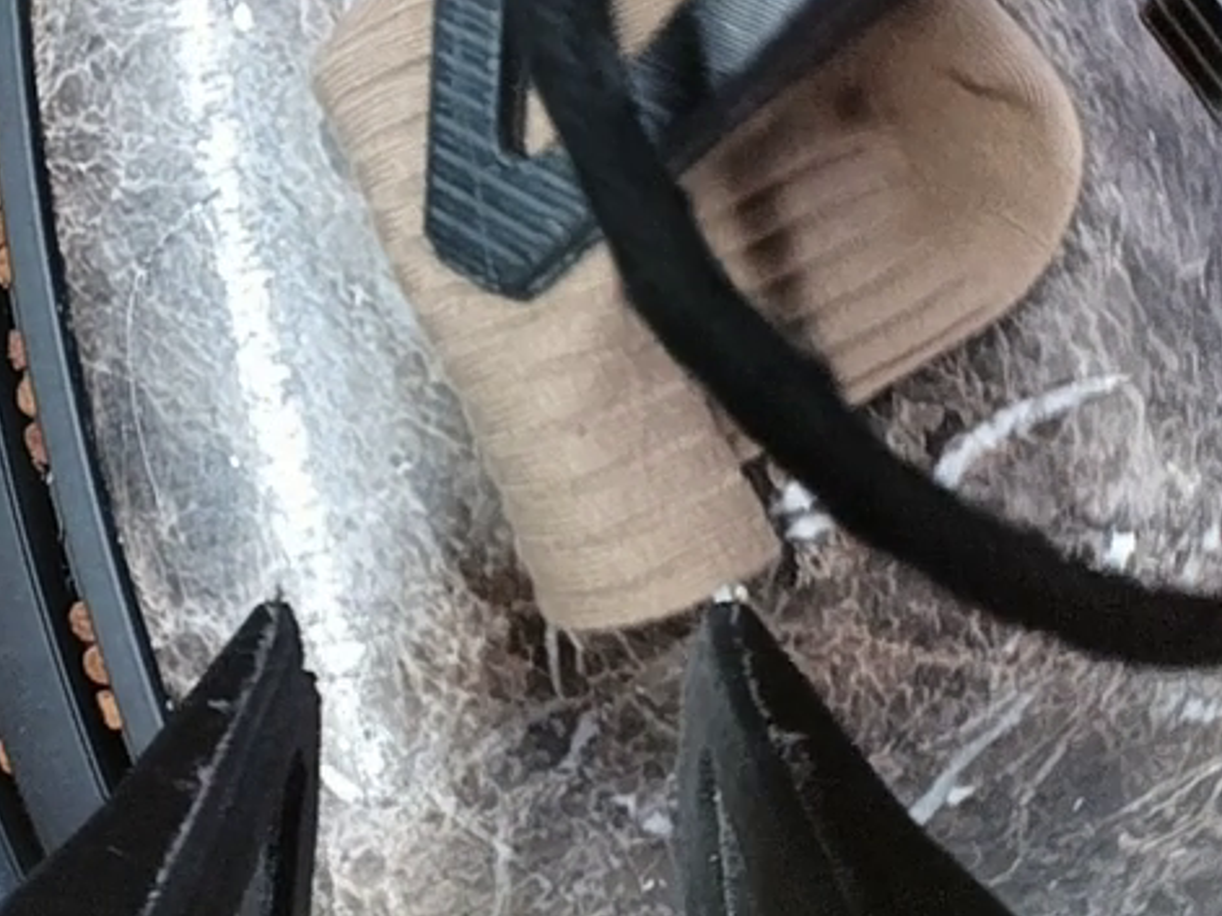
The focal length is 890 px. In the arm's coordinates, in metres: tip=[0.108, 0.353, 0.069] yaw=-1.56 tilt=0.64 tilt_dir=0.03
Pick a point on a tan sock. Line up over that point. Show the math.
Tan sock: at (891, 203)
Where the gripper would land: (509, 582)
Gap right in the picture ≈ 0.059 m
Gap up in the picture ≈ 0.053 m
Picture right, in the arm's axes = (cos(yaw), sin(yaw)) = (cos(-1.56), sin(-1.56)) = (0.011, -1.000)
Picture up, in the arm's axes = (-sin(yaw), cos(yaw)) = (1.000, 0.011)
Move = gap right · picture right + gap up · picture up = 0.059 · (0.011, -1.000) + 0.053 · (1.000, 0.011) = (0.054, -0.058) m
New position = tip + move = (0.108, 0.353) + (0.054, -0.058) = (0.162, 0.295) m
Distance to move = √(0.054² + (-0.058)²) = 0.079 m
Lined up before the move (within 0.02 m)? 0.079 ≥ 0.02, so no
